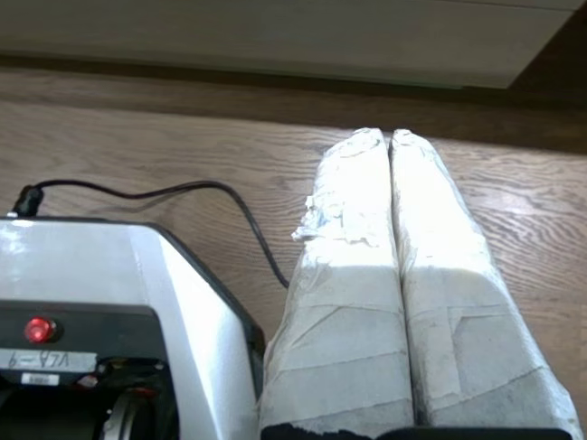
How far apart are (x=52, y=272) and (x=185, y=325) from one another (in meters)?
0.16

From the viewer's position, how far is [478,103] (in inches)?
35.54

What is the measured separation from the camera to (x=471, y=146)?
89.7cm

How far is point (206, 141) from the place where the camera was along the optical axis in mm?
941

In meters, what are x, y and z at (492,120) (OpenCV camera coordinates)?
(0.318, -0.158, 0.899)

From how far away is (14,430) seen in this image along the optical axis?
70.3 cm

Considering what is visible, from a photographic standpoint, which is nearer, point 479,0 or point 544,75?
point 479,0

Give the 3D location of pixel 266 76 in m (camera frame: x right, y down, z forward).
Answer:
(-0.042, -0.235, 0.944)

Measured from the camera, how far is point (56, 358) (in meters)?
0.67

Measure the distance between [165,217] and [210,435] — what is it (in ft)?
1.29

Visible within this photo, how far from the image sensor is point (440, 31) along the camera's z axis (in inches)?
26.31

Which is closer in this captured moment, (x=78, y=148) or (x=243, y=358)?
(x=243, y=358)

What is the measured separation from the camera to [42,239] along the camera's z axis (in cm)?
67.9

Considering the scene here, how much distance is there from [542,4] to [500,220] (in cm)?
38.2

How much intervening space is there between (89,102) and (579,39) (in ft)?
2.66

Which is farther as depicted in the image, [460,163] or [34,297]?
[460,163]

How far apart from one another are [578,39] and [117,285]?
0.79 m

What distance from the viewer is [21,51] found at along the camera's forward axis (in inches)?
35.90

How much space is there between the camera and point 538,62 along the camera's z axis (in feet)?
2.96

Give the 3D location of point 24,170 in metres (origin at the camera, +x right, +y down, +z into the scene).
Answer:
(-0.430, -0.081, 0.963)

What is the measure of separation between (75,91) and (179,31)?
30.8 centimetres
